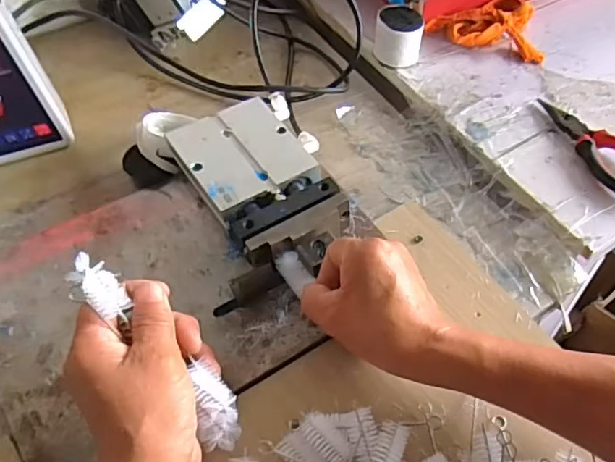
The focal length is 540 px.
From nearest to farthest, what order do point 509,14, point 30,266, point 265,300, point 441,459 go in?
point 441,459, point 265,300, point 30,266, point 509,14

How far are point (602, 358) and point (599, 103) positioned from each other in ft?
1.288

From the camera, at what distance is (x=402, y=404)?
39.6 cm

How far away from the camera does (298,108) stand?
2.049ft

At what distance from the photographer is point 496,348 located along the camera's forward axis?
323mm

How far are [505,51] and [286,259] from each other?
1.300 ft

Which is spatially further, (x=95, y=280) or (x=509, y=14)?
(x=509, y=14)

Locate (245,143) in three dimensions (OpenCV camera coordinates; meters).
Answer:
(-0.051, -0.077, 0.528)

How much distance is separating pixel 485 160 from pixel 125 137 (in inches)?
14.90

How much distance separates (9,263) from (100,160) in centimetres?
14.2

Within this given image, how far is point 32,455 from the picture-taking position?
16.04 inches

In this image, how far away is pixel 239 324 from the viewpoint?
0.452 m

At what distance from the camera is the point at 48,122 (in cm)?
59.4

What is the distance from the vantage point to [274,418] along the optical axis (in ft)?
1.332

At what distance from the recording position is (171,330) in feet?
1.239

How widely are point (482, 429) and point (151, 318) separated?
24.2 centimetres

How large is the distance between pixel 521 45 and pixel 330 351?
1.484 feet

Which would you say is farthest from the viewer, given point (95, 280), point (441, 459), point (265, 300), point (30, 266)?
point (30, 266)

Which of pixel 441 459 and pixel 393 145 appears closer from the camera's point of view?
pixel 441 459

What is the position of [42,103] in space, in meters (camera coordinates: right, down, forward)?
(-0.238, -0.113, 0.582)

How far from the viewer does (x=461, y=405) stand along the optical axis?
386 mm

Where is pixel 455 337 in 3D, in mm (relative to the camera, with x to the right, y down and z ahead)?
(97, 70, 334)
